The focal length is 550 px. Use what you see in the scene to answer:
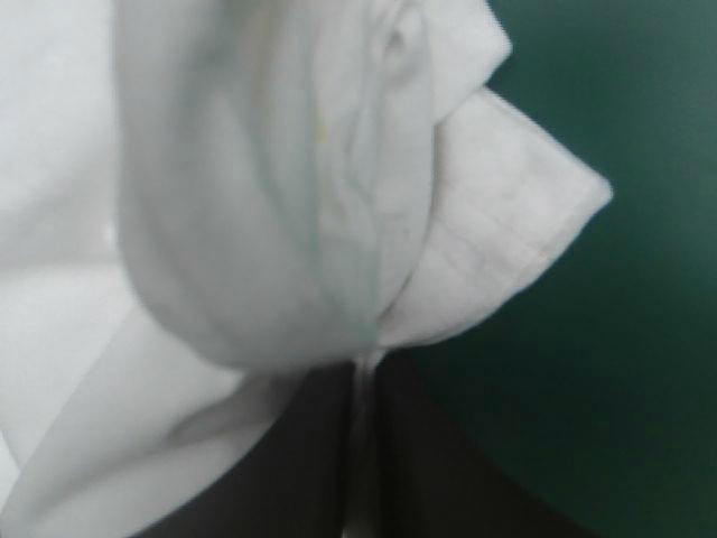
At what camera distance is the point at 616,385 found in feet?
0.346

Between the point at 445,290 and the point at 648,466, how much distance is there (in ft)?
0.171

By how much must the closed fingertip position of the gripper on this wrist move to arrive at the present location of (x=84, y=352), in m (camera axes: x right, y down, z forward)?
(-0.066, -0.006, 0.010)

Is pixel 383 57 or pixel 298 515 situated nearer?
pixel 298 515

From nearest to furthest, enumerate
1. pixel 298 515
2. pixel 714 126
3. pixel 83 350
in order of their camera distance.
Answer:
pixel 298 515 → pixel 714 126 → pixel 83 350

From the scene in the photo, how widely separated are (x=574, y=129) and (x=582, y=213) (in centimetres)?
1.5

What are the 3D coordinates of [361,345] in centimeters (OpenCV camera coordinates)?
(0.1, 2.1, 11.4)

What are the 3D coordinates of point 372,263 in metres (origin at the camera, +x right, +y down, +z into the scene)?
(0.003, 0.004, 0.110)

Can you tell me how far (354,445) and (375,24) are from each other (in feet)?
0.266

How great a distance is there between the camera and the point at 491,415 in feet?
0.379

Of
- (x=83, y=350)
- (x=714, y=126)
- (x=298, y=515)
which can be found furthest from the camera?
(x=83, y=350)

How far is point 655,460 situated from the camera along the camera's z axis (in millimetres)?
107

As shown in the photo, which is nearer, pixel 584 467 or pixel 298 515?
pixel 298 515

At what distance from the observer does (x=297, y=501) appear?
6.6 centimetres

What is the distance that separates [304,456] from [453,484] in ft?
0.068

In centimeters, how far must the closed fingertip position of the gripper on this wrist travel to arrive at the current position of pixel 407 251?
3.4

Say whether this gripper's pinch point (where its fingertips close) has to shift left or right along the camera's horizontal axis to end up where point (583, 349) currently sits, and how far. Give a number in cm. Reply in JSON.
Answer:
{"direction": "right", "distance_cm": 4.1}

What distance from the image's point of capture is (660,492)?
0.356 ft

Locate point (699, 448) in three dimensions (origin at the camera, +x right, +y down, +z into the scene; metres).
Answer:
(0.064, 0.038, 0.104)

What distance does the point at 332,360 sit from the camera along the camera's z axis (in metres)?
0.110

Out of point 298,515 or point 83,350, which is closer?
point 298,515

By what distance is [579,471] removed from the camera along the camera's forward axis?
0.371 feet

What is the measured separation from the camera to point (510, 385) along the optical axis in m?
0.112

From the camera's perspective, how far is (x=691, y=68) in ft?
0.279

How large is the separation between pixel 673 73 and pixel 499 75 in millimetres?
26
